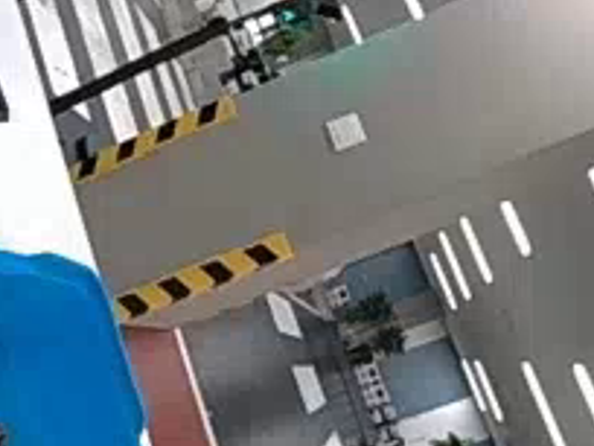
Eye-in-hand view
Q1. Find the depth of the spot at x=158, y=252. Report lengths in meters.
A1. Estimated at 2.532 meters.

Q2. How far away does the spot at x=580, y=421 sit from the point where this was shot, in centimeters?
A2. It's roughly 713.8 centimeters from the lens.

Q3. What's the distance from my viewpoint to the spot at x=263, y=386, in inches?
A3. Maybe 198.5 inches.

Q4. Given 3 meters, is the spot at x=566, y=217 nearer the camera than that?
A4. No

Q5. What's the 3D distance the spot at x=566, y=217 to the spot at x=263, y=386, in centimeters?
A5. It comes to 272.1 centimeters.

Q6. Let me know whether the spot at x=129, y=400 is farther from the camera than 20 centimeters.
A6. Yes

